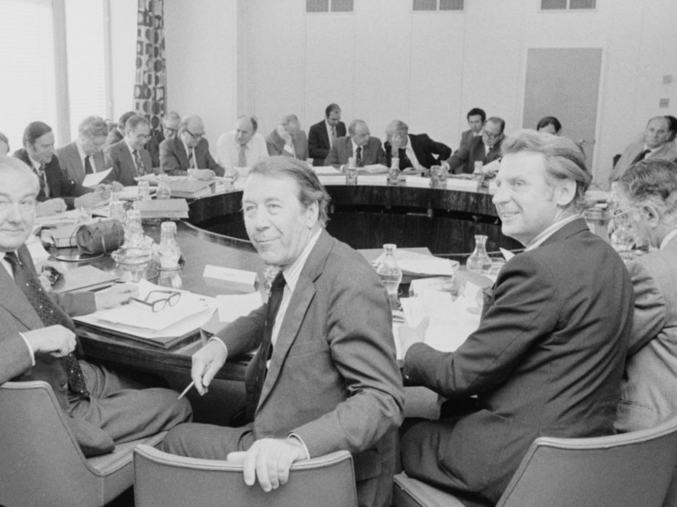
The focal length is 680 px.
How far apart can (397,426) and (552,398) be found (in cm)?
38

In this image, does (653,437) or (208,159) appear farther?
(208,159)

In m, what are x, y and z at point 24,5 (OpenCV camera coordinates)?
(-3.32, -2.63, 7.04)

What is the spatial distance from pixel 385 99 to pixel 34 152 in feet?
19.4

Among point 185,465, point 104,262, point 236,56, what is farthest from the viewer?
point 236,56

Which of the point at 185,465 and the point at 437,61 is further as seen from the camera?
the point at 437,61

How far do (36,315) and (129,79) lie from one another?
24.0 ft

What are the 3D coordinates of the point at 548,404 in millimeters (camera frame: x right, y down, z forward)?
(493, 356, 1651)

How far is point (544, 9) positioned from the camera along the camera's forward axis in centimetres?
900

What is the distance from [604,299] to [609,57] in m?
8.33

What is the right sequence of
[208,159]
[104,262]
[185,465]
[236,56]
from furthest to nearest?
[236,56], [208,159], [104,262], [185,465]

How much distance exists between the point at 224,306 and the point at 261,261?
0.78 meters

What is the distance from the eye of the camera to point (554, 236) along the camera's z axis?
5.80 ft

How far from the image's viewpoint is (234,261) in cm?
303

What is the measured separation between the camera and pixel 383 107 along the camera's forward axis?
9.47 m

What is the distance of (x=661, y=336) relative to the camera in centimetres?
189

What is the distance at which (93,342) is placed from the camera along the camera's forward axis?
2.08m

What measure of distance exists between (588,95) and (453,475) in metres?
8.37

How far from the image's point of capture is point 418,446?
1878 millimetres

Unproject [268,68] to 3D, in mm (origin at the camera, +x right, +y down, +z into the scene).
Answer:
(-986, -2610, 9586)

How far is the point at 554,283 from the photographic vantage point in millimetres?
1610

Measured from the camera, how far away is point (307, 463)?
1.23 metres
